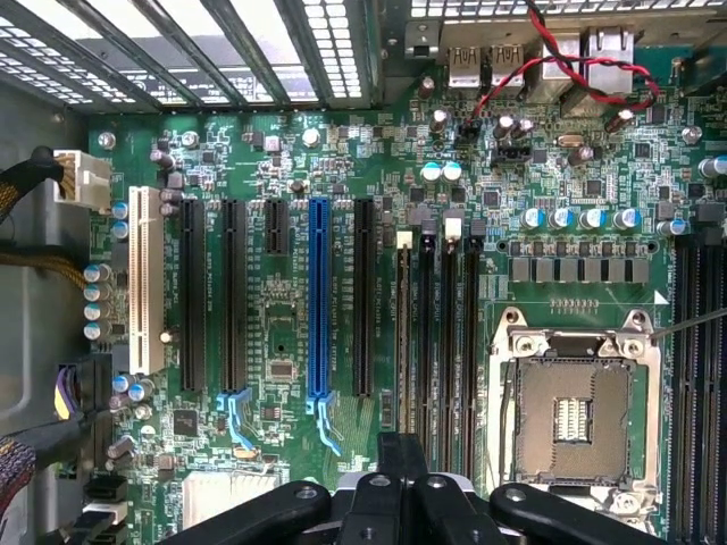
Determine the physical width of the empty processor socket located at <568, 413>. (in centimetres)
4.8 centimetres
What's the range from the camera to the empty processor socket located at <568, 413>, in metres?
0.204 metres
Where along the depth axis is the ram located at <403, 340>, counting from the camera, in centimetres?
20.7 centimetres
